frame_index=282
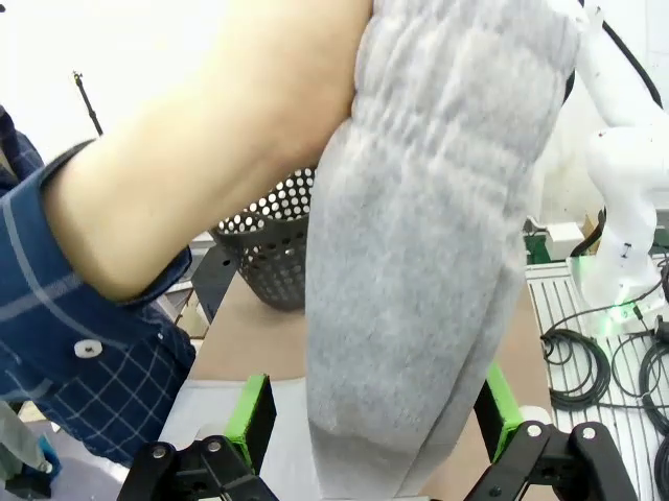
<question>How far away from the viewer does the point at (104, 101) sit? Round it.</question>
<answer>Approx. 179 cm.</answer>
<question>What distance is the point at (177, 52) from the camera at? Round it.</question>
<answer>Approx. 156 cm.</answer>
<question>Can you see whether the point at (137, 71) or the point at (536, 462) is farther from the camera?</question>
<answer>The point at (137, 71).</answer>
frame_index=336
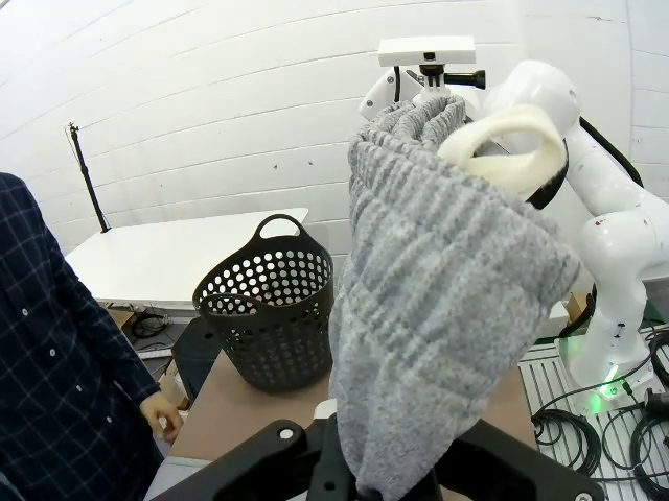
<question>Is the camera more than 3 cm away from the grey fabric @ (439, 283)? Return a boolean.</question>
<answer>True</answer>
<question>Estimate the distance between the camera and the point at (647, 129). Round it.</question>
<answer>Approx. 129 cm.</answer>
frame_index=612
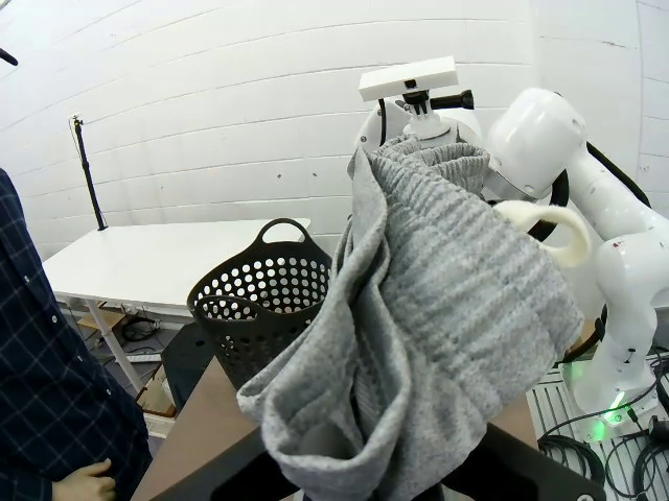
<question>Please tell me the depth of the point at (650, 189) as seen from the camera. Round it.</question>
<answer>Approx. 138 cm.</answer>
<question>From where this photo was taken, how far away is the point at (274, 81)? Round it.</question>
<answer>Approx. 153 cm.</answer>
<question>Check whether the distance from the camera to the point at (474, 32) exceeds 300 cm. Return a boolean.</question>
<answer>False</answer>
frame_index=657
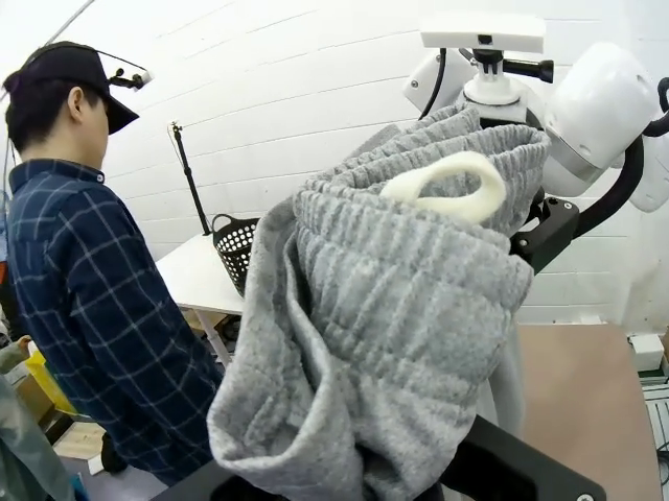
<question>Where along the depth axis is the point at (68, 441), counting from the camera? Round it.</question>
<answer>Approx. 174 cm.</answer>
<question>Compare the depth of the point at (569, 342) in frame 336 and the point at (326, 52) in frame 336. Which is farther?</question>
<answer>The point at (326, 52) in frame 336.</answer>
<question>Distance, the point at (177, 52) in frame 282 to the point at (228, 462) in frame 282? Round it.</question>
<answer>Approx. 195 cm.</answer>
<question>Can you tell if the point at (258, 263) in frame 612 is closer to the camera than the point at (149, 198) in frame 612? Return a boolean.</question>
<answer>True</answer>
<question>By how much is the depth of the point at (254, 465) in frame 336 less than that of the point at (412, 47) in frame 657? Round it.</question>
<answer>131 cm.</answer>
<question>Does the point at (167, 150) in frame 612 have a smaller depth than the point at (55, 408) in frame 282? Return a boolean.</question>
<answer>False</answer>
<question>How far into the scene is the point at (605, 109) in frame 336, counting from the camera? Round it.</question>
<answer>Approx. 132 cm.</answer>
